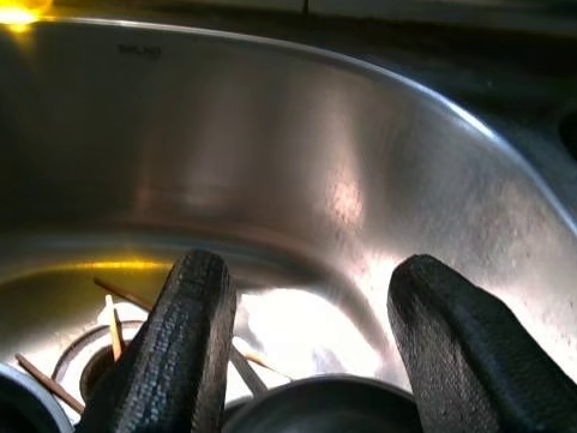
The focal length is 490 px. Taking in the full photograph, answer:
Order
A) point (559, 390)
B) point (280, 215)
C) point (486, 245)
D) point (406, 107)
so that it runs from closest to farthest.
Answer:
point (559, 390)
point (486, 245)
point (406, 107)
point (280, 215)

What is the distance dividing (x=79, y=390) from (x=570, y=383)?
352mm

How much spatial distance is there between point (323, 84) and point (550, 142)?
0.14m

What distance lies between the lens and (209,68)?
1.120 ft

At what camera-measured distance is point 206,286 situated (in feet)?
0.26

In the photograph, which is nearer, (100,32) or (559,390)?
(559,390)

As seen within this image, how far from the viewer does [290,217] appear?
39.0 centimetres

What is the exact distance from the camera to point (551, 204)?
22.6 cm

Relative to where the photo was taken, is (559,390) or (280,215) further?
(280,215)

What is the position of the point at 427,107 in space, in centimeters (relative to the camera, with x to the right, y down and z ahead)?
(8.3, -6.5, 29.4)

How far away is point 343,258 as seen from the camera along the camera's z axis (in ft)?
1.22

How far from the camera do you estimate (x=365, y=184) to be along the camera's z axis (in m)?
0.34

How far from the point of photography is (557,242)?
0.692 ft

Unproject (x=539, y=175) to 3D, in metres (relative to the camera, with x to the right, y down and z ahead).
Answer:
(0.123, -0.020, 0.243)

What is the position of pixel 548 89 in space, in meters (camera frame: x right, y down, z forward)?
(0.172, -0.084, 0.329)

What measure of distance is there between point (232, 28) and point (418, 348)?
0.31m

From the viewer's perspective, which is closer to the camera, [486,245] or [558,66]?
[486,245]

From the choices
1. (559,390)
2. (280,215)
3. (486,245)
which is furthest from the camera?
(280,215)

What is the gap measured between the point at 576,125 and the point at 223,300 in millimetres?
311

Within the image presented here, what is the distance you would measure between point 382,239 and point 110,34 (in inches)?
9.22

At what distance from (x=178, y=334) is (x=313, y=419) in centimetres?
20.6

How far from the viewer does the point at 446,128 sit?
0.28 meters

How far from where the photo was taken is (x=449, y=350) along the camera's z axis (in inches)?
2.92
